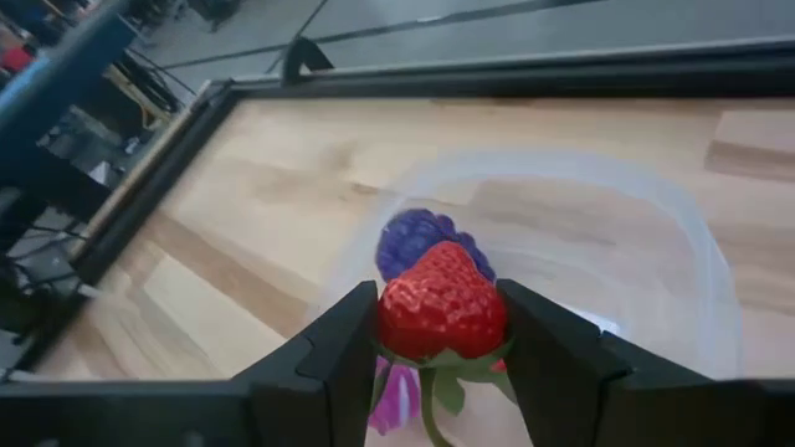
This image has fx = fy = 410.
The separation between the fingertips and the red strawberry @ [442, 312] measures 1.8 centimetres.
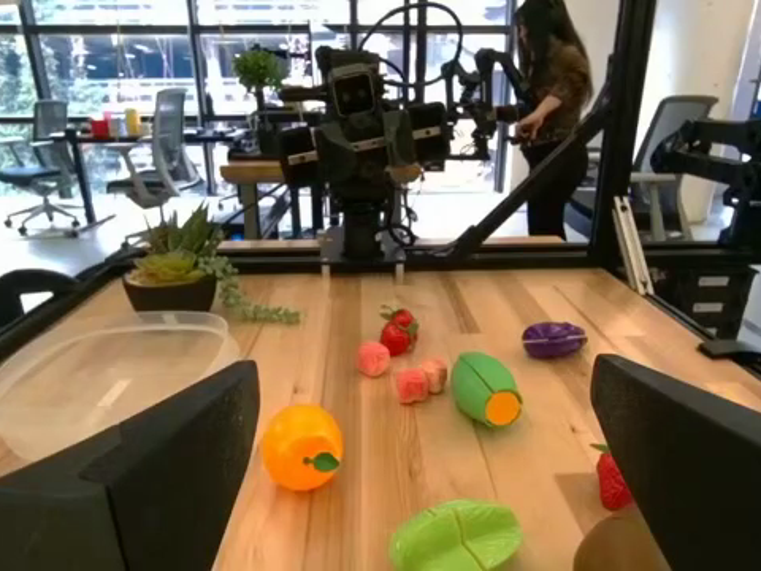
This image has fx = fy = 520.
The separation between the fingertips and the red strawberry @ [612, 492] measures 27.0 centimetres.
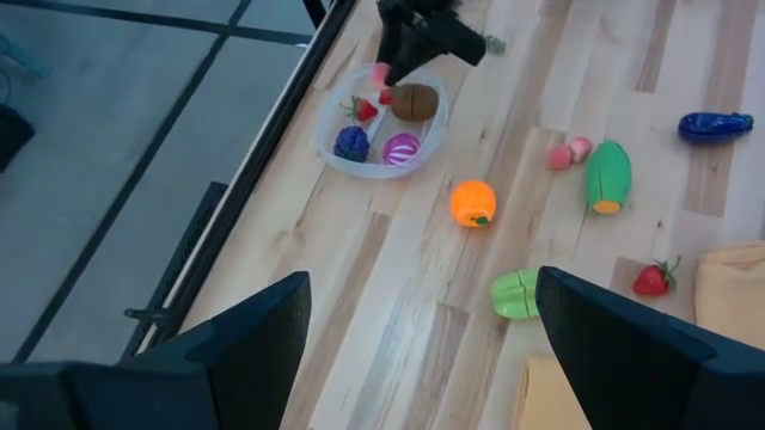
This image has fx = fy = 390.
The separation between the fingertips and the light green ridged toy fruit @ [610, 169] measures 40.2 centimetres.
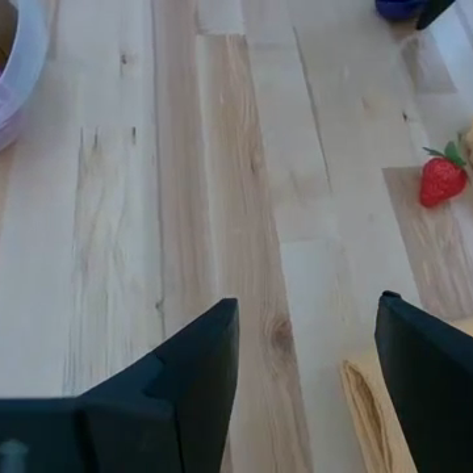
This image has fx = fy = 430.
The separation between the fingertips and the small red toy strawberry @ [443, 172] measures 22.5 centimetres.
